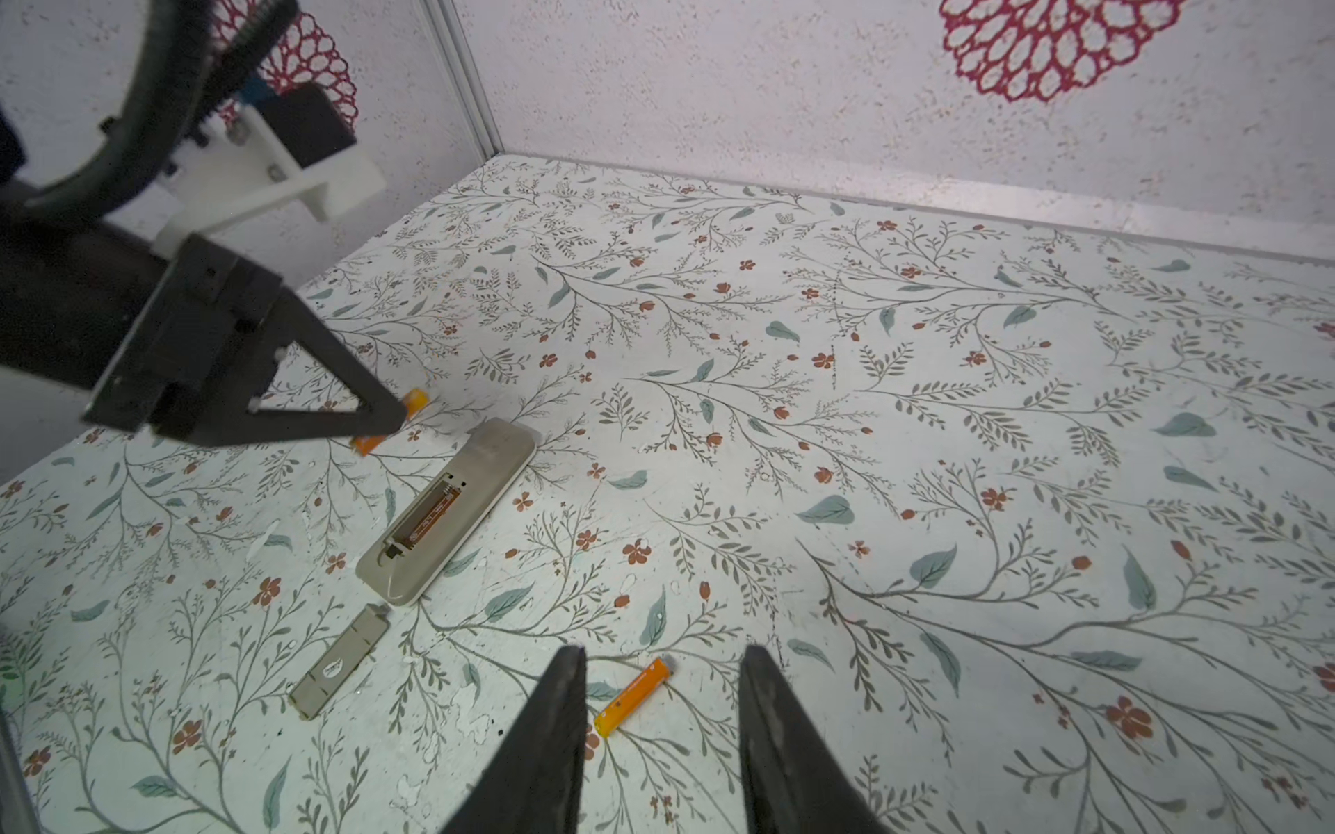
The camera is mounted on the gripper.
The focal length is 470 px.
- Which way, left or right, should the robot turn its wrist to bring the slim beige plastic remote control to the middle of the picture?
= left
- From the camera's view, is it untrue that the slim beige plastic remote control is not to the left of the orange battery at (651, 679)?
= yes
